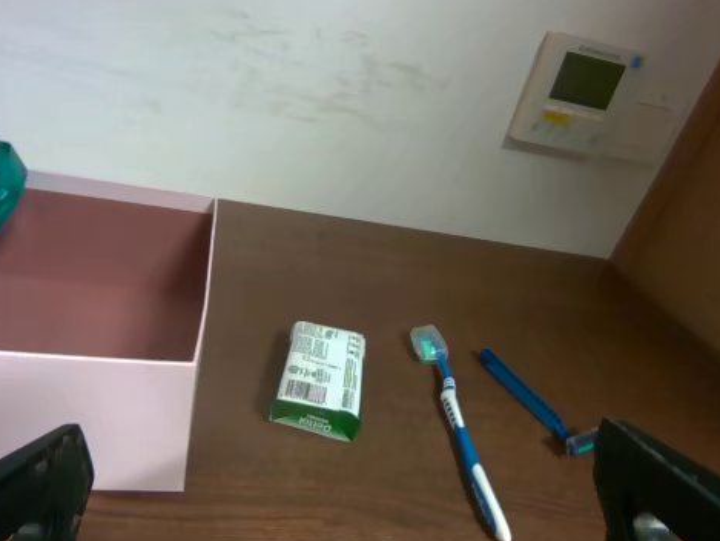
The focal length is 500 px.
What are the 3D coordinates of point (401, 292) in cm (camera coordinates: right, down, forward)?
(4.1, 2.3, 51.4)

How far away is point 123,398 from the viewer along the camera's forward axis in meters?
0.217

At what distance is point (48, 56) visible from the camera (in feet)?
1.620

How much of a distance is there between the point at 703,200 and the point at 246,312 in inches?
22.62

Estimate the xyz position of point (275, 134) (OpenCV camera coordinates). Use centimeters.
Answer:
(-9.9, -15.9, 57.8)

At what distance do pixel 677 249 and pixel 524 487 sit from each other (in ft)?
1.556

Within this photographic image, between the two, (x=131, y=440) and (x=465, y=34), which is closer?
(x=131, y=440)

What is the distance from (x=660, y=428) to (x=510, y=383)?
0.132 metres

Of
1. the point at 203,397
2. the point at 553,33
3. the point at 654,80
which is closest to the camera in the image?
the point at 203,397

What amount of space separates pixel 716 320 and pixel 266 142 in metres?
0.563

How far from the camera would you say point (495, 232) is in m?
0.698

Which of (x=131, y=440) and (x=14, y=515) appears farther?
(x=131, y=440)

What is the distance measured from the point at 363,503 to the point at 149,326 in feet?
0.661

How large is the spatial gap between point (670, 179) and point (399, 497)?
59.5 centimetres

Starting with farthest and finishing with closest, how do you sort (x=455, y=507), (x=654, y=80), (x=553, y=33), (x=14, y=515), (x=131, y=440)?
1. (x=654, y=80)
2. (x=553, y=33)
3. (x=455, y=507)
4. (x=131, y=440)
5. (x=14, y=515)

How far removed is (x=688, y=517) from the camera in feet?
0.239

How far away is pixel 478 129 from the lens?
61.6 cm

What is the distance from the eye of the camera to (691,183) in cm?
65.3

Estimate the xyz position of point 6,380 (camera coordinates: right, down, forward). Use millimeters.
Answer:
(-150, 47, 200)

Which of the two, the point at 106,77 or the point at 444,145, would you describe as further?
the point at 444,145

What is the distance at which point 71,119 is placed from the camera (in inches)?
20.82

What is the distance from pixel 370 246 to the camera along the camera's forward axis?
1.942ft

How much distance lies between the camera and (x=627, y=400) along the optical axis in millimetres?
450
